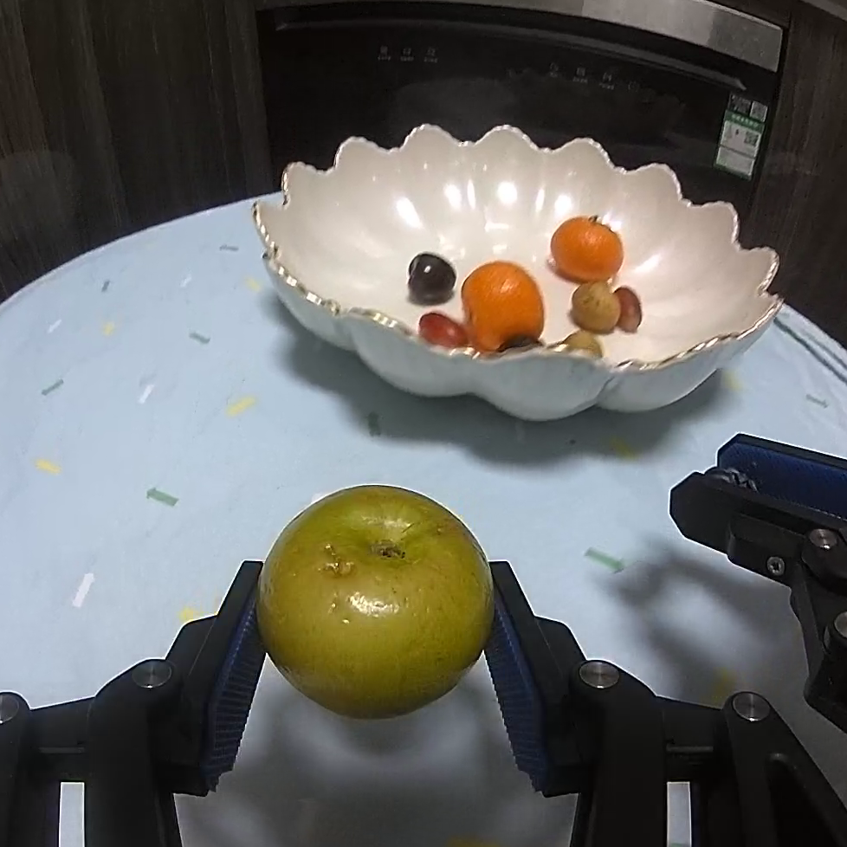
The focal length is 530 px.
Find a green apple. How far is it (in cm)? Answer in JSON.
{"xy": [372, 609], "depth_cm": 8.6}
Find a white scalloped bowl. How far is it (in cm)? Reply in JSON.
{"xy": [348, 226], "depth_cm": 31.6}
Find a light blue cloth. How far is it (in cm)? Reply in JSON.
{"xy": [142, 414], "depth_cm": 24.3}
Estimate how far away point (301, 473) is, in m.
0.217
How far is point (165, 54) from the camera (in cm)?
45.2
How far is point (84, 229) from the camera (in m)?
0.465
